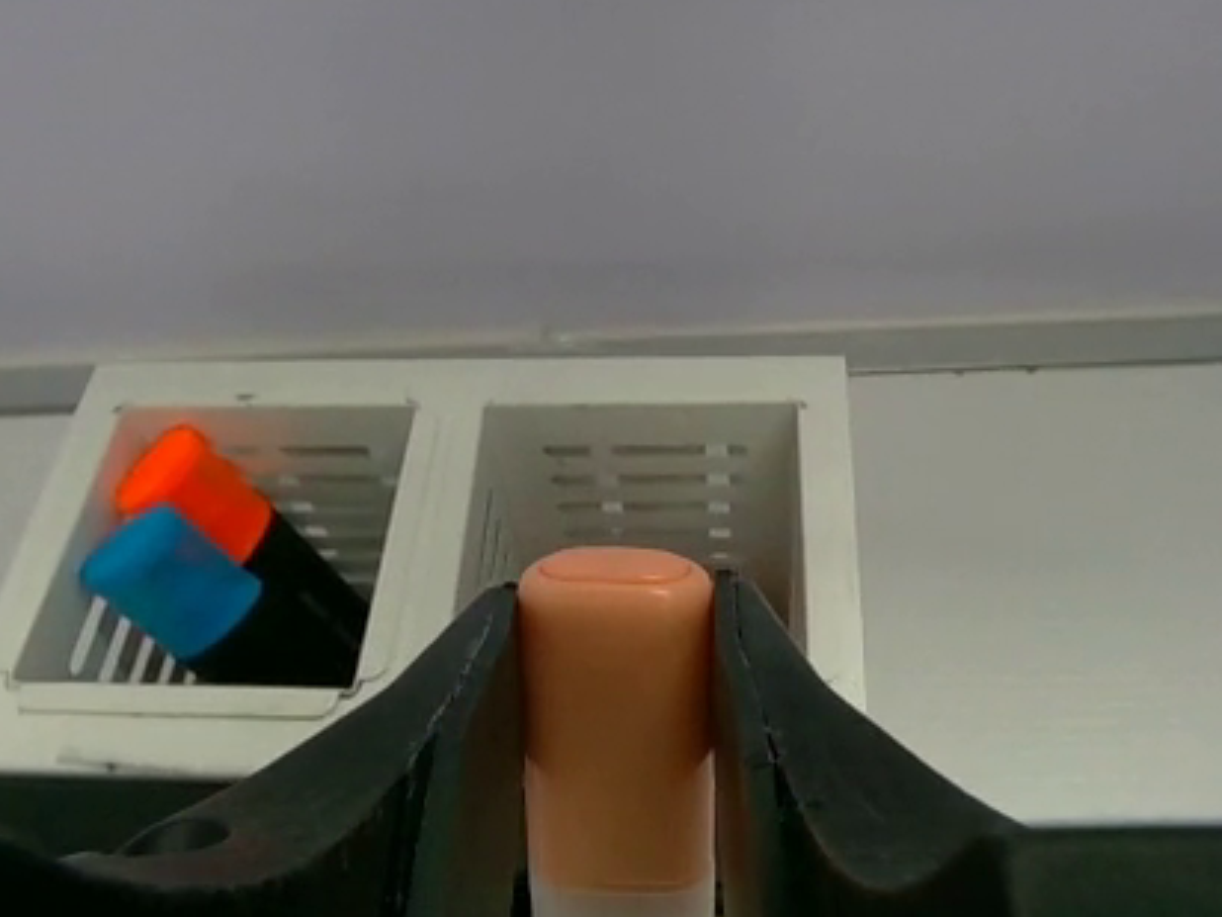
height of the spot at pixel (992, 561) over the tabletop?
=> 0.0 in
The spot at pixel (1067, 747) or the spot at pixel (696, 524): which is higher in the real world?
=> The spot at pixel (696, 524)
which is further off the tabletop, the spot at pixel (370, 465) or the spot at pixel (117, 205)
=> The spot at pixel (370, 465)
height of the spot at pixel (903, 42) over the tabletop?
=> 4.8 in
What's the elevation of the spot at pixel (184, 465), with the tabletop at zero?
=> 4.9 in
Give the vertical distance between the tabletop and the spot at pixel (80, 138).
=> 4.1 in
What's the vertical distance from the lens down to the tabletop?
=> 13.2 in
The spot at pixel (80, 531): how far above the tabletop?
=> 4.9 in
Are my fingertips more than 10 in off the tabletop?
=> No
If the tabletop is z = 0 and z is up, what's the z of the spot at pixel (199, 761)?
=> 5.0 in
